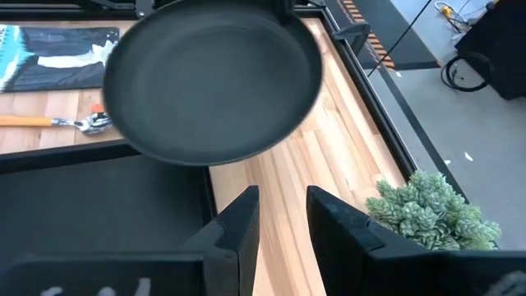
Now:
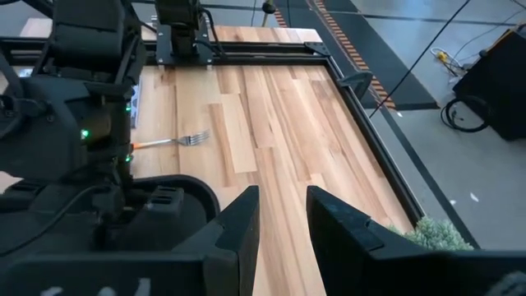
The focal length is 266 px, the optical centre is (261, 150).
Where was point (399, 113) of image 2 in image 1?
[398, 73]
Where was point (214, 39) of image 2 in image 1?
out of view
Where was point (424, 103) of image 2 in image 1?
[424, 61]
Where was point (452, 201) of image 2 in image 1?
[446, 161]
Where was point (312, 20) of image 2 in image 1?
out of view
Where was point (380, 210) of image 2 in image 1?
[373, 166]
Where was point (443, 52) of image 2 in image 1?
[447, 6]
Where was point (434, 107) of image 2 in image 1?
[434, 66]
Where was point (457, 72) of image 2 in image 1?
[461, 28]
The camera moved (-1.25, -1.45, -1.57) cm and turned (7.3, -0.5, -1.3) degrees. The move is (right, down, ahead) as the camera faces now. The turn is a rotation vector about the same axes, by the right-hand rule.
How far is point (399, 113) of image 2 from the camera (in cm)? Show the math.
In image 1: (398, 73)
Lens distortion: small
Corrected for the turn = (398, 73) rotated by (-7.3, 0.5, 1.3) degrees = (398, 111)
Shift in y = 111 − 113 = -2 px, too small to triangulate
Depth ≈ 200.0 cm
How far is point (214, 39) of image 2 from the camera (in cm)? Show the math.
In image 1: out of view, so can't triangulate
Depth ≈ 68.0 cm
